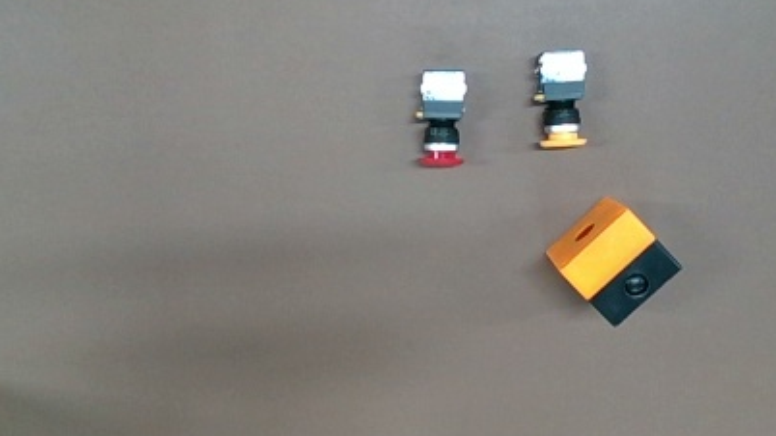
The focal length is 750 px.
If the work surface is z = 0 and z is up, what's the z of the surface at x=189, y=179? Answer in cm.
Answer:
It's 0.0 cm up.
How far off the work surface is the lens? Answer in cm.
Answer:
The camera is at 64.1 cm.
